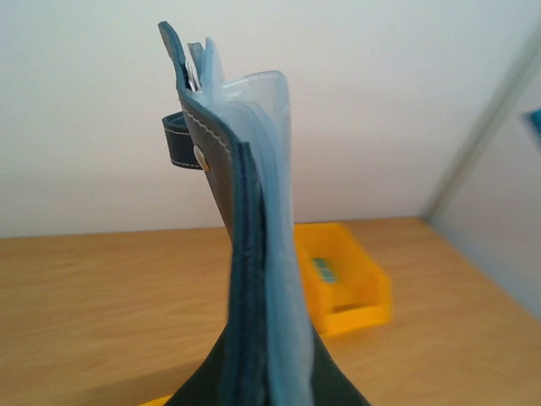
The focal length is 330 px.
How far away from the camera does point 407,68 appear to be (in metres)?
0.583

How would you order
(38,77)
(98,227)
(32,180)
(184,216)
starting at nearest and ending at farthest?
(38,77)
(32,180)
(98,227)
(184,216)

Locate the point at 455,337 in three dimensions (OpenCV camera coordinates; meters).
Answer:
(0.309, 0.225, 0.541)

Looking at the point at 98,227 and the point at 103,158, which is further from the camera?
the point at 98,227

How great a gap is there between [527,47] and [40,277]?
3.132 ft

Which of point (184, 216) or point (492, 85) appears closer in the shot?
point (184, 216)

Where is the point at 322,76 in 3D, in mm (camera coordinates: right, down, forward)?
(87, -197, 525)

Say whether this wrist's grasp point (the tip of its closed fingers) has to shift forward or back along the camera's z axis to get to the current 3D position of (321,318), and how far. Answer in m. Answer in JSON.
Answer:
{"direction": "forward", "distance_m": 0.362}

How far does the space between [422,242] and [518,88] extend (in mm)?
385

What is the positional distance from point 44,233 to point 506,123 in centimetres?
92.3

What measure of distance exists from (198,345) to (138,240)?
0.694 ft

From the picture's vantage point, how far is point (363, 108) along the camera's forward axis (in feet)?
1.959

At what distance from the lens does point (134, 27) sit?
0.387 meters

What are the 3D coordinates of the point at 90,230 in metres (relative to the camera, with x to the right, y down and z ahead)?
(-0.283, 0.048, 0.525)

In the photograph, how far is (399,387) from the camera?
437mm

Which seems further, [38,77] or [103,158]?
[103,158]

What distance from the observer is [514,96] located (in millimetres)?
706

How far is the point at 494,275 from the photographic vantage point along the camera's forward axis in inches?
29.50

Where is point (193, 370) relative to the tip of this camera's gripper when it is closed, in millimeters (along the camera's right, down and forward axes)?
(-89, 166, 292)

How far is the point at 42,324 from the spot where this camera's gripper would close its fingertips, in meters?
0.409

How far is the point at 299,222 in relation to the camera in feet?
2.340

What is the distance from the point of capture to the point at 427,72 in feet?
1.986

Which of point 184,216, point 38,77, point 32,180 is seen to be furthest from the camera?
point 184,216

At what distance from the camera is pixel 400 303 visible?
1.895 ft

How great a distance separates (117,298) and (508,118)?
842mm

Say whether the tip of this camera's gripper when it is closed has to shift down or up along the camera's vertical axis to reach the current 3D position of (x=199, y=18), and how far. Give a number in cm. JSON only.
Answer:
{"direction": "up", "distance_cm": 26.0}

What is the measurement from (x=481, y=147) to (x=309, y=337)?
0.869 metres
